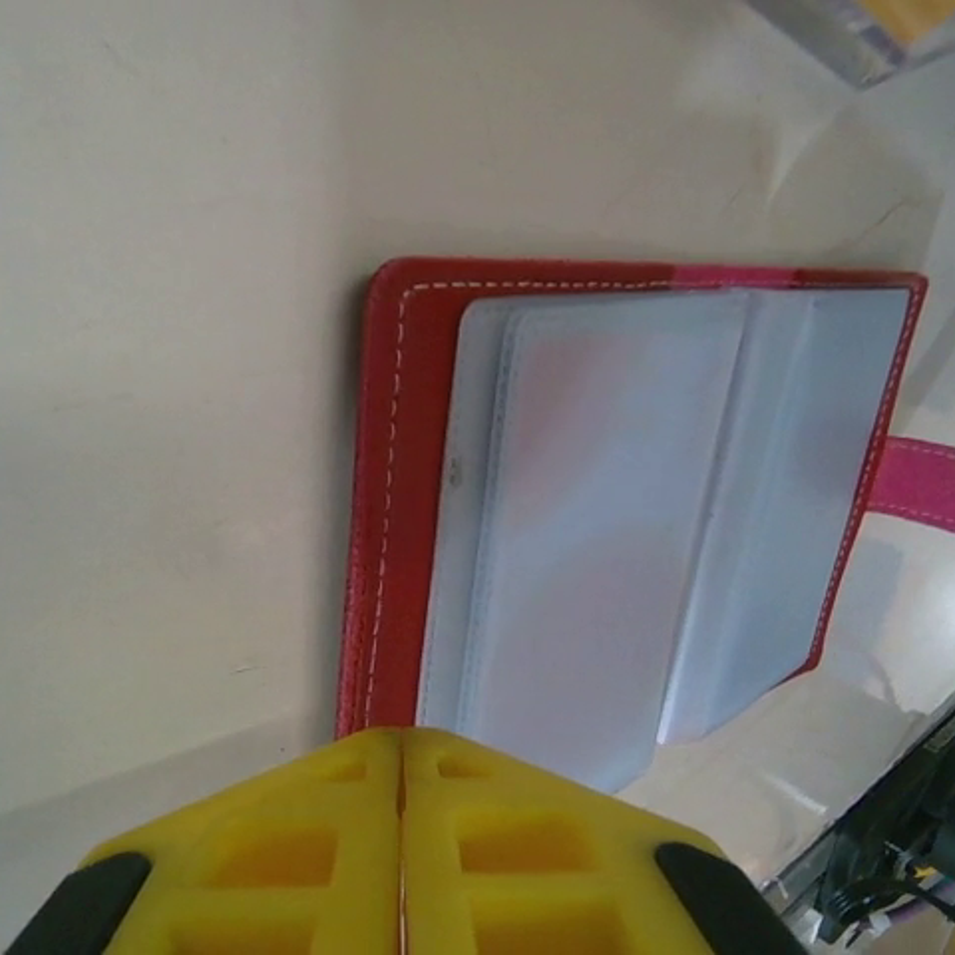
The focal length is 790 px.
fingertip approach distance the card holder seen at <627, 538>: 4 centimeters
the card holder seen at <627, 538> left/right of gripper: Right
